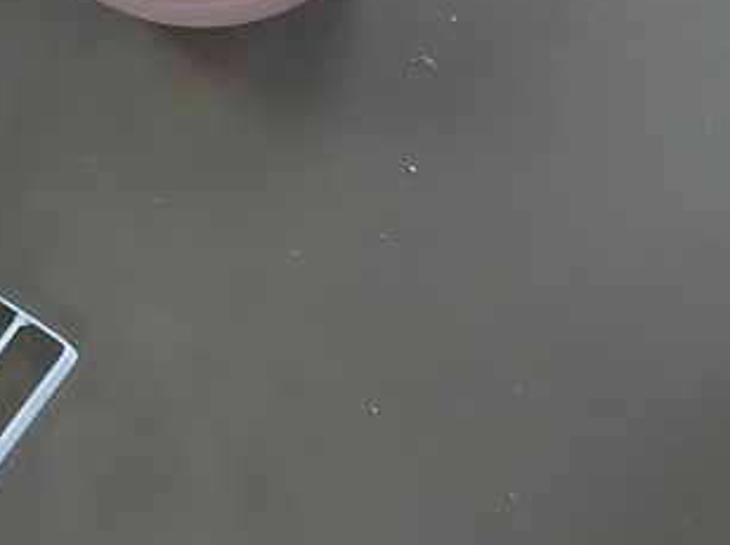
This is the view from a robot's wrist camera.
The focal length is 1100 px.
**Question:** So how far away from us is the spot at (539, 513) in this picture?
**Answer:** 17.6 inches.

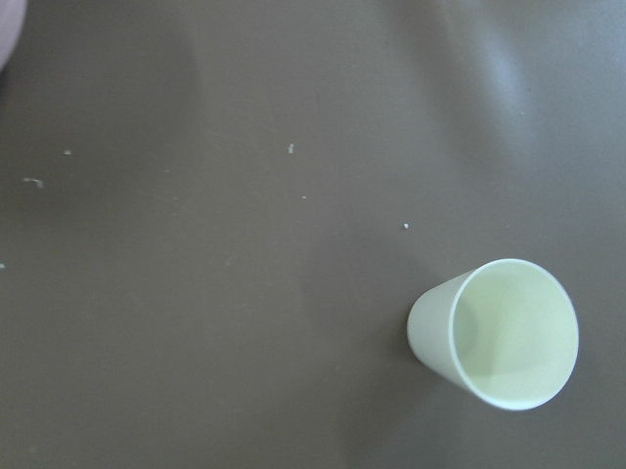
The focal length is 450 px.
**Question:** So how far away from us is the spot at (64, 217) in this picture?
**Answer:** 11.3 inches.

